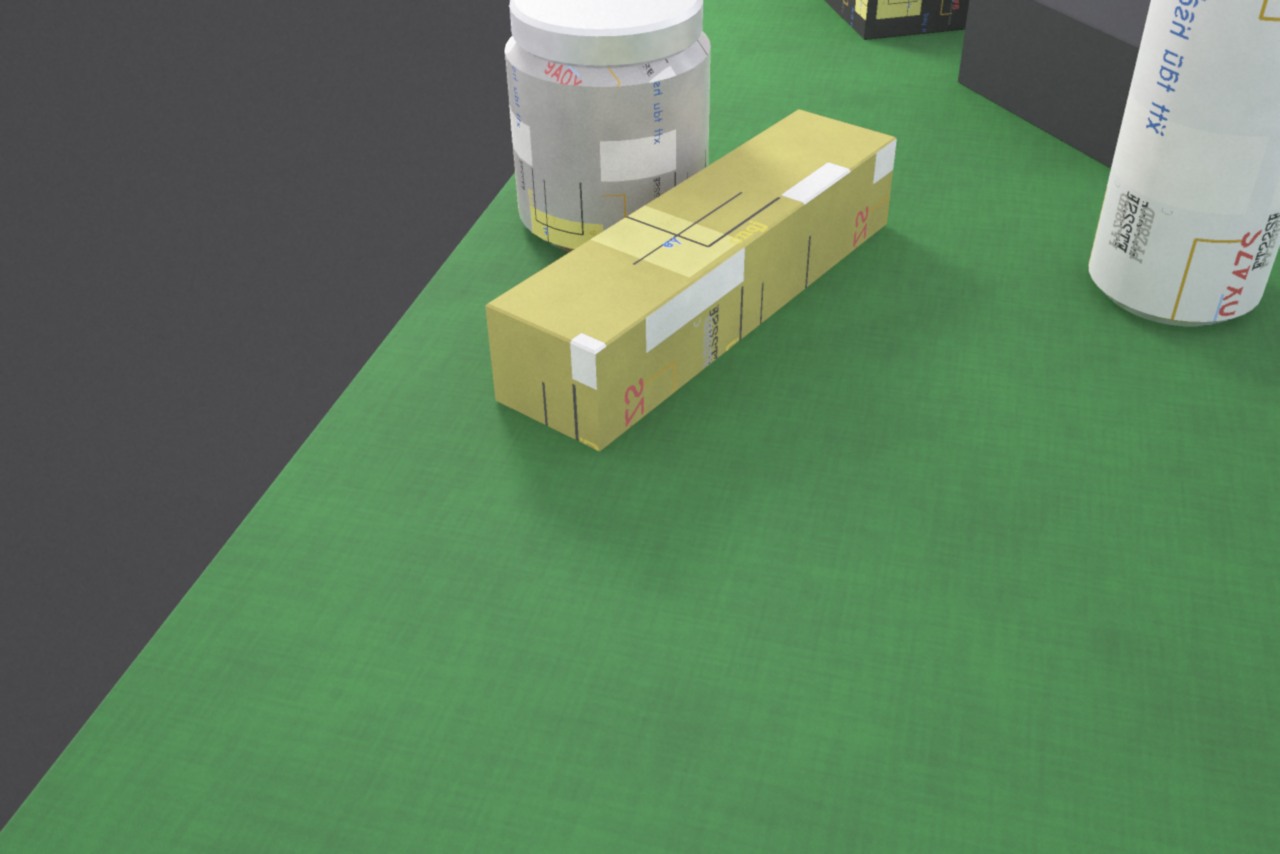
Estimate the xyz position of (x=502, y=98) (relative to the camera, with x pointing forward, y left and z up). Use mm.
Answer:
(2966, 327, 781)

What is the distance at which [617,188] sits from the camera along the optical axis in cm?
48.9

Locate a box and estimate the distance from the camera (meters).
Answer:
(686, 276), 0.424 meters

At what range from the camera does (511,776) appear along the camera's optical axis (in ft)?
1.029

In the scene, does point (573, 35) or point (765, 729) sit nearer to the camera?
point (765, 729)

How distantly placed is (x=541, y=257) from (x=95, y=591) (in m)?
1.397

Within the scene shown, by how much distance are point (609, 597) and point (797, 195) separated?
18.6cm

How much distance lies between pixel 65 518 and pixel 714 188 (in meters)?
1.604

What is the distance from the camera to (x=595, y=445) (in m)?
0.414

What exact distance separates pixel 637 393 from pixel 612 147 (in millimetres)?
113

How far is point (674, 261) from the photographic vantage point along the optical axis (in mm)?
432

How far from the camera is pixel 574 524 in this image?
0.387 meters

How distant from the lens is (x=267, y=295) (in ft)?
7.491

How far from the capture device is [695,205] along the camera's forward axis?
46.4 centimetres

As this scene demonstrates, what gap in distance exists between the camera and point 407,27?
3346mm

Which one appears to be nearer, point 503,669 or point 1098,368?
point 503,669

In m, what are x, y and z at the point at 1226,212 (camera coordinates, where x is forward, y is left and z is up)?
(0.432, -0.203, 0.074)

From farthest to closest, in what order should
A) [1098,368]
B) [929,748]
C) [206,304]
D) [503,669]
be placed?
[206,304] → [1098,368] → [503,669] → [929,748]
